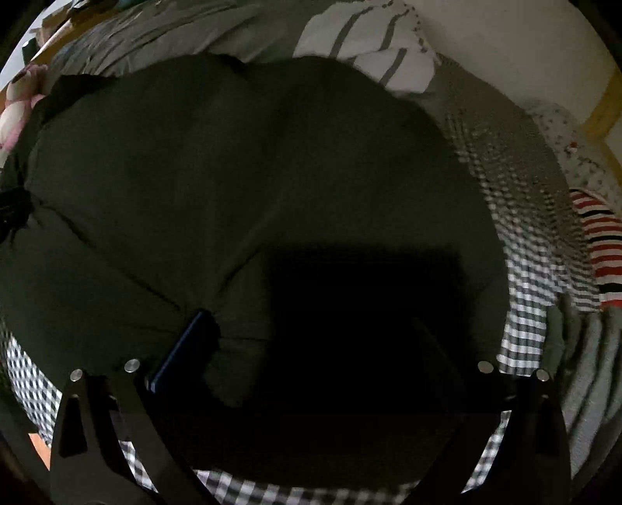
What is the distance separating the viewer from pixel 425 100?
0.26 m

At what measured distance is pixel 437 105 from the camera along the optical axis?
25.9 cm

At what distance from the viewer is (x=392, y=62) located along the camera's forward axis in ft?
0.76
